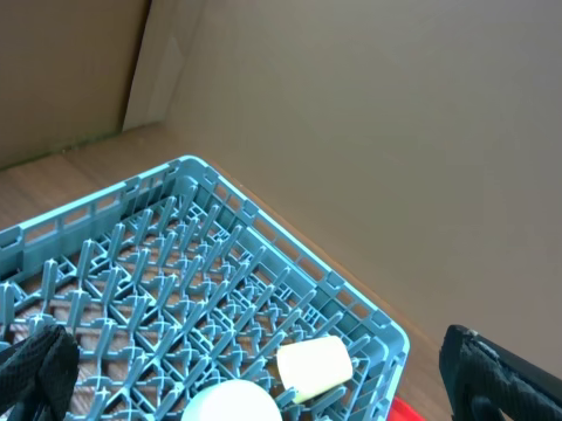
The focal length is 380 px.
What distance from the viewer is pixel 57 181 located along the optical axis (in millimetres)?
626

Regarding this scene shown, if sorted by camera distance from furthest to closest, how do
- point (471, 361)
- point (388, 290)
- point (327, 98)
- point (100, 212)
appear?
1. point (388, 290)
2. point (327, 98)
3. point (100, 212)
4. point (471, 361)

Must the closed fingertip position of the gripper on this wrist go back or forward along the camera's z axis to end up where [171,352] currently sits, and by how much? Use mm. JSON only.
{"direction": "forward", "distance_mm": 415}

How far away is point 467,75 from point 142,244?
562 mm

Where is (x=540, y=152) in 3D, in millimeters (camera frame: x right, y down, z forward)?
(376, -84, 569)

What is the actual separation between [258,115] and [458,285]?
49.6 centimetres

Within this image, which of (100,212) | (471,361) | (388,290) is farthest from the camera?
(388,290)

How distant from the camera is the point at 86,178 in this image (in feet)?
2.169

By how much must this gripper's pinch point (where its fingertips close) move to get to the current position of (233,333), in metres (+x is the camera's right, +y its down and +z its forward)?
(-0.065, 0.149, 0.464)

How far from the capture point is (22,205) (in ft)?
1.850

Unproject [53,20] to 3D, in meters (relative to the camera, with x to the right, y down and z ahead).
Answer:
(-0.324, -0.271, 0.518)

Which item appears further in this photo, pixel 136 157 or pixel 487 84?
pixel 136 157

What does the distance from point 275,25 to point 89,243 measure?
480 millimetres

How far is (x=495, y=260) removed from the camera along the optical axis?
0.658 metres

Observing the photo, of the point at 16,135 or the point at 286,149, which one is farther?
the point at 286,149

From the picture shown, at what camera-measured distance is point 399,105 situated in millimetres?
630

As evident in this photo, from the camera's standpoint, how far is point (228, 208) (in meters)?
0.687

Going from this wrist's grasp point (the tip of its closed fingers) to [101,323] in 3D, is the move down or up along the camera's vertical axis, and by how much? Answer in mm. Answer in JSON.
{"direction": "down", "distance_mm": 113}

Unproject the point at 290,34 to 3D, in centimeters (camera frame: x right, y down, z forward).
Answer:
(1.6, -30.8, 66.5)

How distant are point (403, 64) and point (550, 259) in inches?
15.16

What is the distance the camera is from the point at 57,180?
62.8 cm

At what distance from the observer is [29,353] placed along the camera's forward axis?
0.246ft

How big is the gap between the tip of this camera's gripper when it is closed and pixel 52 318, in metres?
0.472

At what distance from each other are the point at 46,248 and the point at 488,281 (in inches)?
27.79

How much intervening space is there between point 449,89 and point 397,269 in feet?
1.121

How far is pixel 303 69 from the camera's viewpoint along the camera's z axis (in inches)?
26.75
